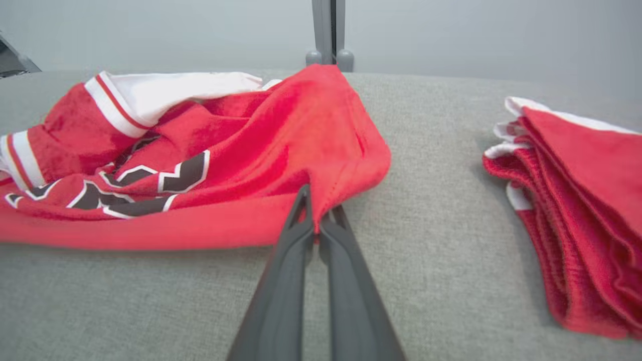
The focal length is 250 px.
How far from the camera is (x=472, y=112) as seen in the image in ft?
0.784

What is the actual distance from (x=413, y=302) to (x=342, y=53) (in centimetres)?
54.8

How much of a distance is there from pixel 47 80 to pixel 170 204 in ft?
1.327

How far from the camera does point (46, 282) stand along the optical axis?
0.511 feet

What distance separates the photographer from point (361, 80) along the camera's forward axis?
29.1 cm

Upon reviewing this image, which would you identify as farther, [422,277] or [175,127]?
[175,127]

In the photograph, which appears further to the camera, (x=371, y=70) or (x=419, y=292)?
(x=371, y=70)

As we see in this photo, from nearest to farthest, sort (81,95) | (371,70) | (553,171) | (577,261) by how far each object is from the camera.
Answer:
1. (577,261)
2. (553,171)
3. (81,95)
4. (371,70)

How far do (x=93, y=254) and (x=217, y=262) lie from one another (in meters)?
0.093

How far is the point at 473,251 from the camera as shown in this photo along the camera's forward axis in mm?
153

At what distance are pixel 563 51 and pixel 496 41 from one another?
130 mm

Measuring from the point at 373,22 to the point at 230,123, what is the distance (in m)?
0.447

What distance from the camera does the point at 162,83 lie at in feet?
0.604

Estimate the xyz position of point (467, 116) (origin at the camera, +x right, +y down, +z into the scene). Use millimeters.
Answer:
(141, -59, 234)

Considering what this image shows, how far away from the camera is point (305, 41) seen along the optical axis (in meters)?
0.548

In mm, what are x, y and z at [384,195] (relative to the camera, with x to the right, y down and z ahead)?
(48, 13, 180)

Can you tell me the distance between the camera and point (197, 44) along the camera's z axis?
60.0 centimetres

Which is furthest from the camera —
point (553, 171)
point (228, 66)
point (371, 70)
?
point (228, 66)

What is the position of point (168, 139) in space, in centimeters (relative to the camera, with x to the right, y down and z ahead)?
(-11.4, -2.9, 18.5)

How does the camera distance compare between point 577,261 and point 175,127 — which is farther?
point 175,127

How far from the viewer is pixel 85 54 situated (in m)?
0.692

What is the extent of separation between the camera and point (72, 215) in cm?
15.7

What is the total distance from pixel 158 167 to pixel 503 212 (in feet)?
0.820
